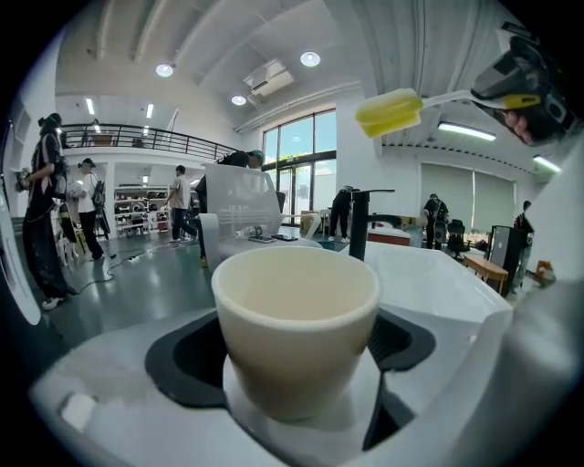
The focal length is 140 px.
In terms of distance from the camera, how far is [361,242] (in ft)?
1.023

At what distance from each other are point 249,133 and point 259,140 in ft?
2.766

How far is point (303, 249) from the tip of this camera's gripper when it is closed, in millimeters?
45

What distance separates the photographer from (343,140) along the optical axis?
343.3 centimetres

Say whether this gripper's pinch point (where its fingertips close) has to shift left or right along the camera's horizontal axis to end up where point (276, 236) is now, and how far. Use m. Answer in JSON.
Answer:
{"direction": "left", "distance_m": 0.111}

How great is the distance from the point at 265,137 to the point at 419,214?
6.213 m

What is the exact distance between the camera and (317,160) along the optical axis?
13.983 ft

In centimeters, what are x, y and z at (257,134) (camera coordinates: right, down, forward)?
(-162.3, -439.6, 489.6)

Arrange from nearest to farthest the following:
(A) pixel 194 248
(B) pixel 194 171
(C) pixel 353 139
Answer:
(A) pixel 194 248, (C) pixel 353 139, (B) pixel 194 171

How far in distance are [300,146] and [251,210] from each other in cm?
486.5

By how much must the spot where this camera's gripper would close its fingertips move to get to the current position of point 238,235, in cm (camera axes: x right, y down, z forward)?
(-29.7, -6.6, 55.1)

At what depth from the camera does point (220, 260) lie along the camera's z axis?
454 millimetres

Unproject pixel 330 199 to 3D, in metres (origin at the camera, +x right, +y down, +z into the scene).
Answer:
(1.121, -1.268, 4.298)

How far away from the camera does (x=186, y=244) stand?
226.1 centimetres

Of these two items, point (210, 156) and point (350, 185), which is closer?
point (350, 185)

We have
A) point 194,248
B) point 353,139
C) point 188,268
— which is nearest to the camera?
point 188,268

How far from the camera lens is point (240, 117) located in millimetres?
4769

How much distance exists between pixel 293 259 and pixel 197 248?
8.589ft

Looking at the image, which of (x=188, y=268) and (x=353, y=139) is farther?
(x=353, y=139)

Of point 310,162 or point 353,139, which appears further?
point 310,162

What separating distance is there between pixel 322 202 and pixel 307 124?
2.991 metres

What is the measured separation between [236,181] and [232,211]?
18.4 centimetres

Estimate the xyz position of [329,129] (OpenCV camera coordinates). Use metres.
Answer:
(1.118, -3.614, 3.818)

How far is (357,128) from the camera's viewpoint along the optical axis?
123.58 inches

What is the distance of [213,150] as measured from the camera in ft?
14.814

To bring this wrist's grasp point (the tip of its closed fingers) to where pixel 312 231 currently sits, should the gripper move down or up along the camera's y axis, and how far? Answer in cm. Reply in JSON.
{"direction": "up", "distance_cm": 9.4}

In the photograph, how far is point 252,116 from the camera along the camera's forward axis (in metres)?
4.425
